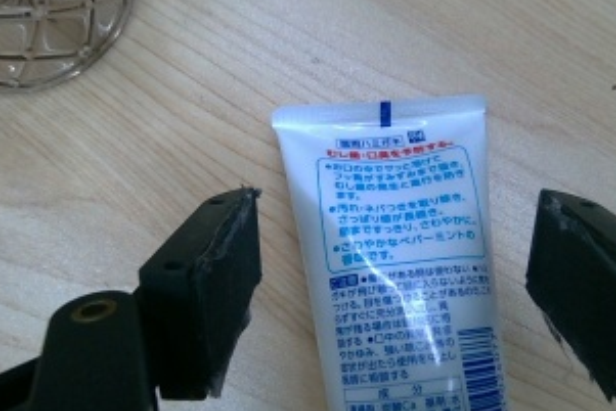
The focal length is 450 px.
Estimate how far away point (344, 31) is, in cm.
14.0
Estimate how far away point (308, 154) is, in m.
0.121
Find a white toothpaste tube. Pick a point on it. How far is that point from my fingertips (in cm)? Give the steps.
Where the fingertips would meet: at (394, 230), depth ≈ 11.2 cm
White toothpaste tube: at (396, 215), depth ≈ 11.4 cm
Forward = object depth - fingertip depth = 11.4 - 11.2 = 0.2 cm
Right of the fingertips ≈ 0.1 cm
Down from the fingertips ≈ -0.4 cm
Total distance = √(forward² + right² + down²) = √(0.2² + 0.1² + (-0.4)²) = 0.5 cm
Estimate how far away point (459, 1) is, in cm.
14.4
